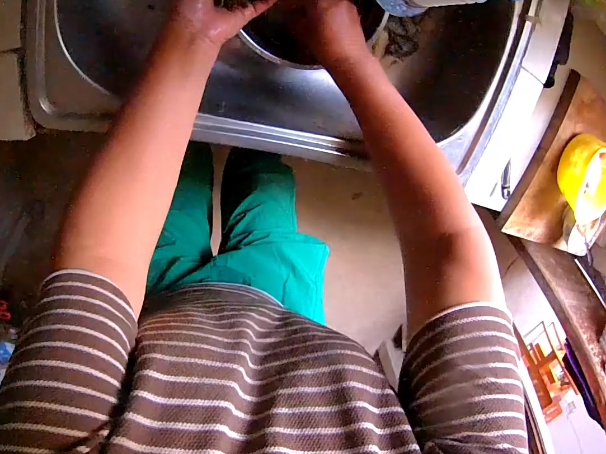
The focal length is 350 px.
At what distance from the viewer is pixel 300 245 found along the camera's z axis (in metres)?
0.67

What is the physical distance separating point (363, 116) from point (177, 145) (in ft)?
0.61

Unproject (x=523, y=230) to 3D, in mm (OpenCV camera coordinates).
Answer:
(508, 0, 669)

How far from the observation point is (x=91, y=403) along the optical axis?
0.15 metres

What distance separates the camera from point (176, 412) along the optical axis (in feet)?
0.57

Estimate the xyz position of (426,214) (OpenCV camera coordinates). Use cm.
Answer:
(11.0, -1.2, 29.2)

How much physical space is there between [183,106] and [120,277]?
0.520 feet

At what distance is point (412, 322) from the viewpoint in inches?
10.94

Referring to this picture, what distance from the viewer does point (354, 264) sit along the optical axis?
1.75 metres

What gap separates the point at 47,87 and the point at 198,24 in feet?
0.53

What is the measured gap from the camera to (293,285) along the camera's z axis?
607 mm

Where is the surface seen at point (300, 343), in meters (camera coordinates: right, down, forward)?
(0.000, 0.095, 0.272)

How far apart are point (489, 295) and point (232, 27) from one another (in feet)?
1.10

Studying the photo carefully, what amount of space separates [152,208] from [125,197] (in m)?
0.03

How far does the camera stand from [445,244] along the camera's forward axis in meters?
0.27

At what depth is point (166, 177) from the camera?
28.0 cm

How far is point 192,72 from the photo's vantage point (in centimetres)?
27.7
